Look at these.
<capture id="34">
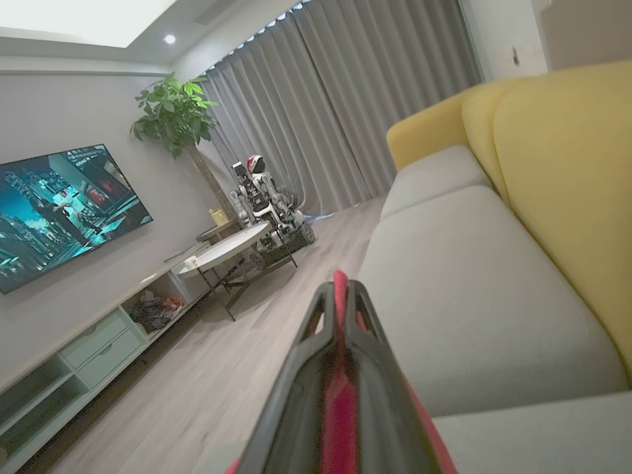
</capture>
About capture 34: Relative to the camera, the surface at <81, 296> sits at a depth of 2.26 meters.
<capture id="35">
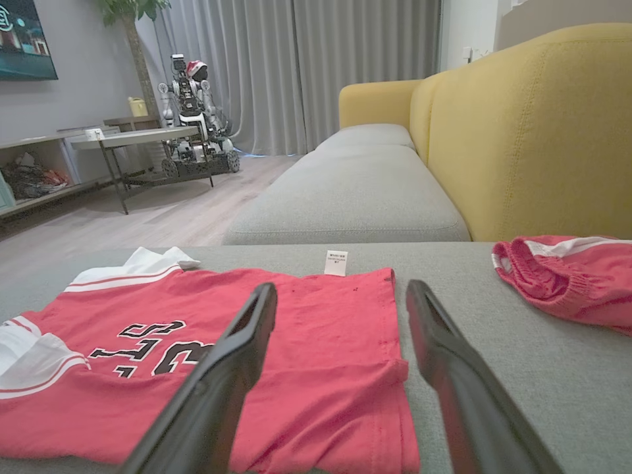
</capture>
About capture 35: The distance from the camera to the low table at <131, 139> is 2.04 meters.
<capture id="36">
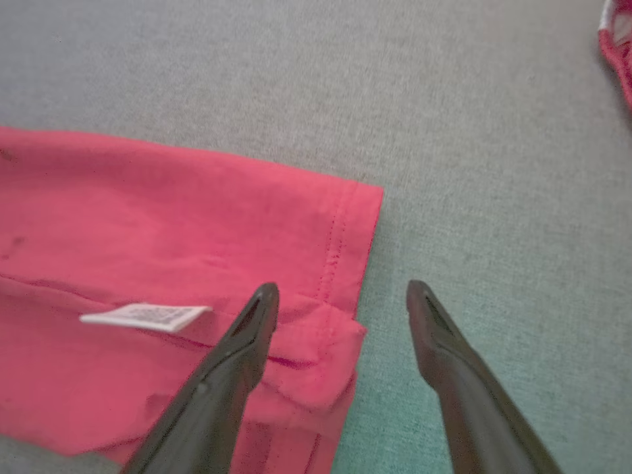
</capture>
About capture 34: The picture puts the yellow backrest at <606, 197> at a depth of 0.43 meters.
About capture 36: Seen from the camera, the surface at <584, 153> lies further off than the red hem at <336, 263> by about 0.03 meters.
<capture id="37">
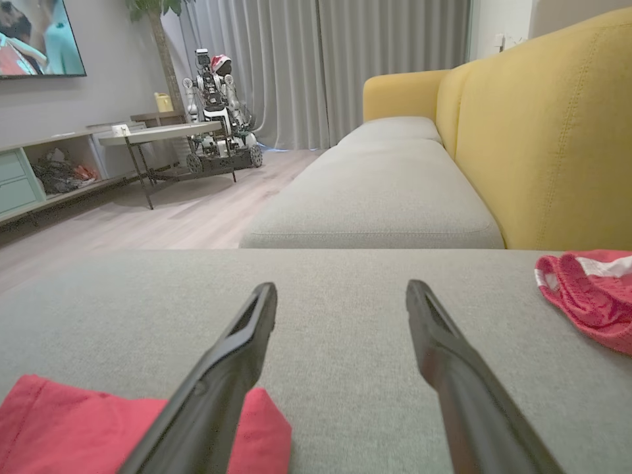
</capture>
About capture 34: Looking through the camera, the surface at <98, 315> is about 2.08 meters away.
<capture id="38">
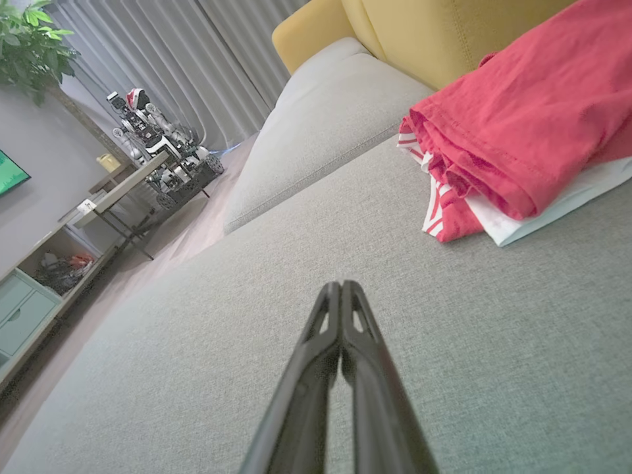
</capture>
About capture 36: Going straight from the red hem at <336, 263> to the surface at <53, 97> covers 0.20 meters.
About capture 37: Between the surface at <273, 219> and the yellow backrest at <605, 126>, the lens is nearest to the yellow backrest at <605, 126>.
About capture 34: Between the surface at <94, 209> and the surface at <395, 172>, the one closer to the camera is the surface at <94, 209>.
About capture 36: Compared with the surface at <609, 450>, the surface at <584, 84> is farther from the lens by 0.07 meters.
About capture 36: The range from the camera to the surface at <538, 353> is 0.13 meters.
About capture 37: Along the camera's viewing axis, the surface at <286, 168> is 2.84 meters out.
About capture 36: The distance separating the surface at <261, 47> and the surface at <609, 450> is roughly 0.26 meters.
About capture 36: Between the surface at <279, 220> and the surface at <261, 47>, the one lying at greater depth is the surface at <261, 47>.
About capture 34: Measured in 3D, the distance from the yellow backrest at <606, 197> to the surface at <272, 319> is 1.82 meters.
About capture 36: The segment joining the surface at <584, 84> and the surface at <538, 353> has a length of 0.17 meters.
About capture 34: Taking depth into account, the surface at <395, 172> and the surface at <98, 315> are 2.86 meters apart.
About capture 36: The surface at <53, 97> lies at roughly 0.19 meters from the camera.
